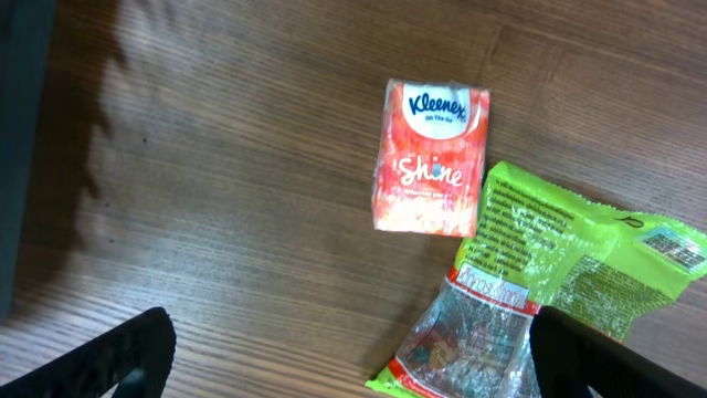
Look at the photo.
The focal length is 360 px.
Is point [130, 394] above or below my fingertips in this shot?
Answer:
below
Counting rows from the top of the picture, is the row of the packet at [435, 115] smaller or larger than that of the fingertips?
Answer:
smaller
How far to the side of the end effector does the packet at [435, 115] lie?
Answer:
0.039 metres right
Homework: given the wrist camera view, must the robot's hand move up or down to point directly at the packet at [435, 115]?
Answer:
up
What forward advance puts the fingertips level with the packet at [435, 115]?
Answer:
0.100 metres
